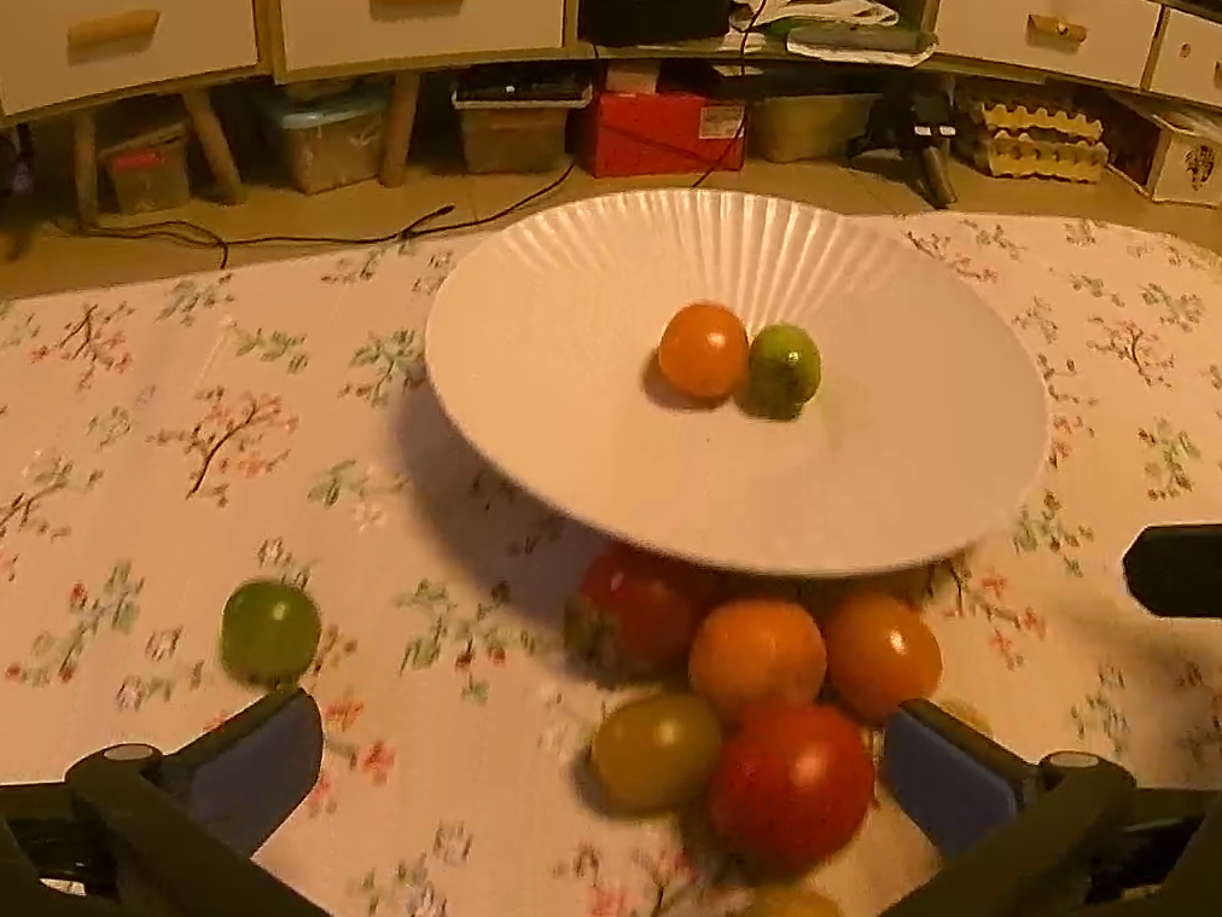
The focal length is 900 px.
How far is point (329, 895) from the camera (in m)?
0.19
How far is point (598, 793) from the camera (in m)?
0.22
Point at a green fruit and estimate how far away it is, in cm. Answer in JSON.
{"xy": [271, 626], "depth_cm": 22.6}
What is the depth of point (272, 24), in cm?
94.2
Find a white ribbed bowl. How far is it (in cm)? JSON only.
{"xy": [915, 451], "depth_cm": 28.8}
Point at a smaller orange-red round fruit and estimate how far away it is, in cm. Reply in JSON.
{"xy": [700, 353], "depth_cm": 30.7}
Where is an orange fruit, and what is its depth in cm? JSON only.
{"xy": [754, 653], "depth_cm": 21.6}
